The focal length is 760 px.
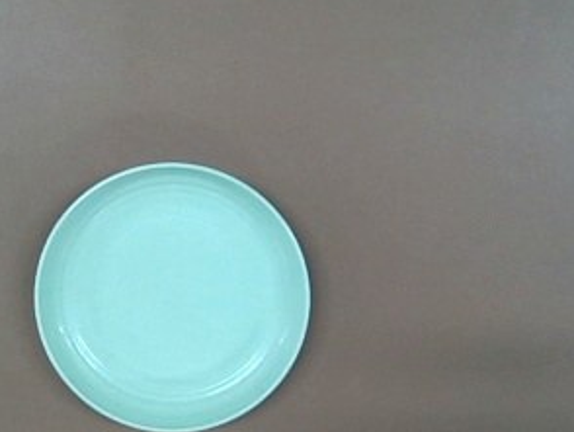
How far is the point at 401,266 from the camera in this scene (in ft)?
1.89

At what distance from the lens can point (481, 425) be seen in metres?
0.59

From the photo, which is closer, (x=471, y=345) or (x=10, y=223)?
(x=10, y=223)

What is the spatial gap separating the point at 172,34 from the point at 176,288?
0.18m

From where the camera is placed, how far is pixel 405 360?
0.58m

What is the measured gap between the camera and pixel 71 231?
53.7 centimetres

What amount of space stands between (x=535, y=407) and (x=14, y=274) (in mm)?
413

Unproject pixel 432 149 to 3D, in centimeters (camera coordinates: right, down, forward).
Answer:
(10.7, -4.9, 57.0)

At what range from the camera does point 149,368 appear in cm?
56.1

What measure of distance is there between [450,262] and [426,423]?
126 mm

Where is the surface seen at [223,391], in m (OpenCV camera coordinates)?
(-0.048, 0.132, 0.561)

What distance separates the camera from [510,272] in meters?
0.58

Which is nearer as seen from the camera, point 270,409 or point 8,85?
point 8,85

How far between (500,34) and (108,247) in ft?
1.07

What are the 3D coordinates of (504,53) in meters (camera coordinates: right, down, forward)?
(0.159, -0.118, 0.569)

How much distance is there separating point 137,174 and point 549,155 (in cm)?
30.5

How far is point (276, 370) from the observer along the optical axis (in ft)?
1.82

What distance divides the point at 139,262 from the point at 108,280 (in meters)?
0.03

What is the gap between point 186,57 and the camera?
0.55 metres

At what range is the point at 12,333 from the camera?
1.825ft
